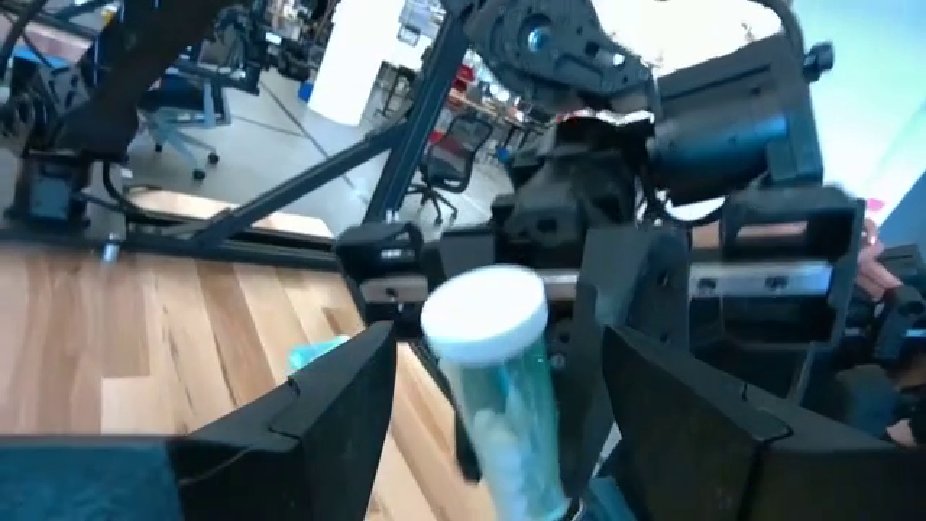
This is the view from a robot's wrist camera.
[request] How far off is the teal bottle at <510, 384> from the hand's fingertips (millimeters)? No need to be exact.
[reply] 12
